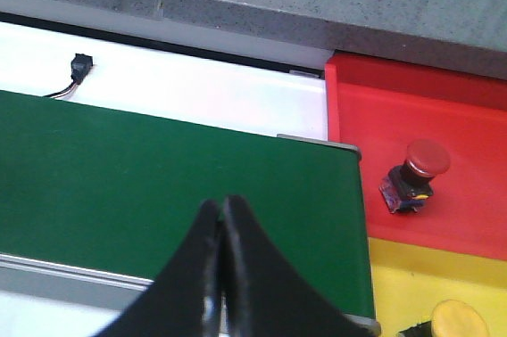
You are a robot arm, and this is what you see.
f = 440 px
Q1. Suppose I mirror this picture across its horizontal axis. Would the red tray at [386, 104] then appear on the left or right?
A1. Right.

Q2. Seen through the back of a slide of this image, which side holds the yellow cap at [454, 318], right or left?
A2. Left.

